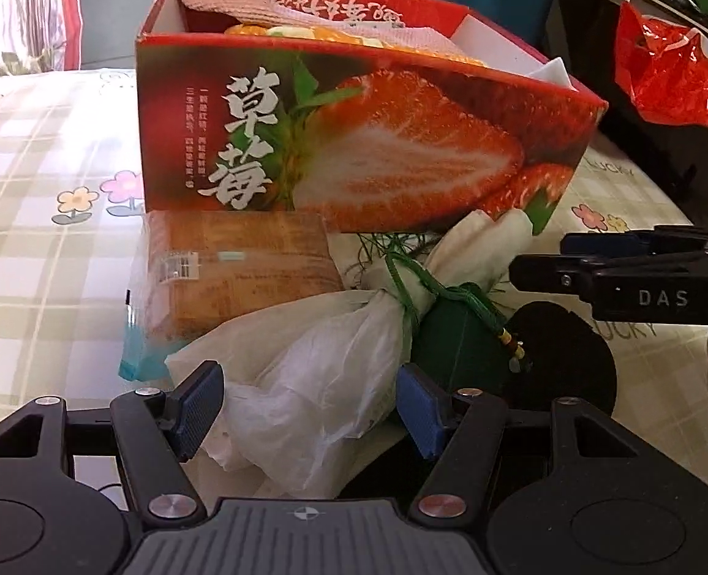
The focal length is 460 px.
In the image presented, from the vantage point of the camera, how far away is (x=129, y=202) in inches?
11.06

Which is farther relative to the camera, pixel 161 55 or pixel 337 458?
pixel 161 55

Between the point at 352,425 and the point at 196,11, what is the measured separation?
32.3 cm

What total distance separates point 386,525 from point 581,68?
956mm

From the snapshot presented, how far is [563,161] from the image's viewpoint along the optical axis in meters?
0.302

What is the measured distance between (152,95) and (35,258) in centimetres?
12.7

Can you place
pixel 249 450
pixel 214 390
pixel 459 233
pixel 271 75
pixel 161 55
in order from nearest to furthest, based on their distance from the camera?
pixel 214 390
pixel 249 450
pixel 161 55
pixel 271 75
pixel 459 233

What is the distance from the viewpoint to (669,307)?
0.153m

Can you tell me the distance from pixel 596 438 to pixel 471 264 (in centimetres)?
17.8

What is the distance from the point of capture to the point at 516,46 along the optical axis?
35.2 cm

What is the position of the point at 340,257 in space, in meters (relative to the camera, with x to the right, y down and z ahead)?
(-0.009, -0.019, 0.291)

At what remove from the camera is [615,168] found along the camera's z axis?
0.519 meters

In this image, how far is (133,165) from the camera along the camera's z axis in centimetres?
31.0

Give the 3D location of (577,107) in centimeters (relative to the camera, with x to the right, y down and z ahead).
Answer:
(15.3, -11.8, 26.6)

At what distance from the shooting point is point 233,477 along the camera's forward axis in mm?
179

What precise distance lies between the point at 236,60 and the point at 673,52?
47.7 centimetres

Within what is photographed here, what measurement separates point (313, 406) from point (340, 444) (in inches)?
0.66

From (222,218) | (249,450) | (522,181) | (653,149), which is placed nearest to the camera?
(249,450)

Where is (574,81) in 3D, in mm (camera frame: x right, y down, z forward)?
(173, -154, 297)

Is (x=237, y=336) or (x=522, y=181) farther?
(x=522, y=181)

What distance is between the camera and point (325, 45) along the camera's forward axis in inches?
8.04

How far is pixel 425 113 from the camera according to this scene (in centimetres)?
24.7

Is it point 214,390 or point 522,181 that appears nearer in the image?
point 214,390
